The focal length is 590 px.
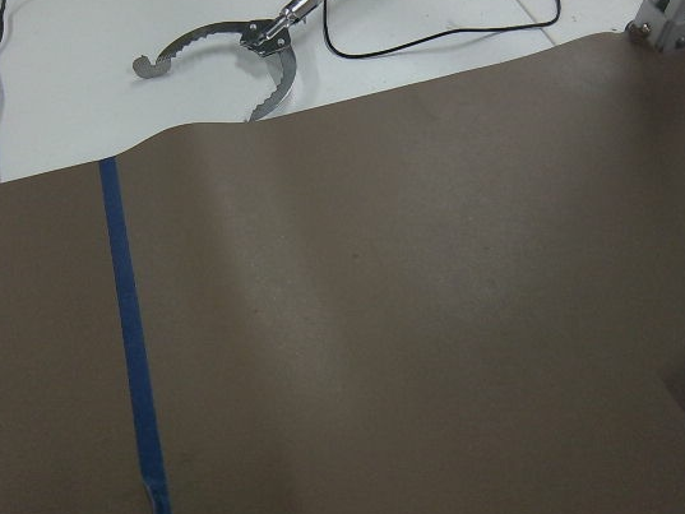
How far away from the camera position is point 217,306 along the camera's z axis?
0.304 metres

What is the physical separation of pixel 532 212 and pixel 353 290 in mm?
113

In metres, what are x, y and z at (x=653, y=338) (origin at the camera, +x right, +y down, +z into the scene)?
(0.153, 0.040, 0.292)

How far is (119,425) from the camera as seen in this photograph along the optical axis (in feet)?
0.891

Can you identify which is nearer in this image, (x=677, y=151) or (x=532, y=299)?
(x=532, y=299)

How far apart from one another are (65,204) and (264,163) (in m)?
0.117

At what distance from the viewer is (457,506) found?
251mm

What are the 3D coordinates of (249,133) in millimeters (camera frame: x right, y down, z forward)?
(-58, -77, 369)

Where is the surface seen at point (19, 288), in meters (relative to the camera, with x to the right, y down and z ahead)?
(-0.170, 0.017, 0.311)

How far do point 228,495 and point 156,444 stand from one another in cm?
4.1

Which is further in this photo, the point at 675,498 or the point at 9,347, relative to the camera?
the point at 9,347

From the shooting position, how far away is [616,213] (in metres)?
0.333

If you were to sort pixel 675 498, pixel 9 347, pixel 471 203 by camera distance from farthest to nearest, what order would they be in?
pixel 471 203
pixel 9 347
pixel 675 498

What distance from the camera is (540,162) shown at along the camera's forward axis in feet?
1.163

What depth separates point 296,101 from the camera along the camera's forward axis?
1.767ft

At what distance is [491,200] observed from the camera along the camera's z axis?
34.0 cm

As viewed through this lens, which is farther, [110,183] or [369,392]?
[110,183]

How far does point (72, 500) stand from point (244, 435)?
0.077 m

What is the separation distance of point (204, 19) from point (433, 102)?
0.336 meters

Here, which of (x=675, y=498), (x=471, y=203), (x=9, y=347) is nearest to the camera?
(x=675, y=498)

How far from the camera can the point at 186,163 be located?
35.5cm

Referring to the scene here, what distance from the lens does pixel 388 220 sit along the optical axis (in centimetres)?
33.3

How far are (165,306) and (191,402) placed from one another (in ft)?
0.178
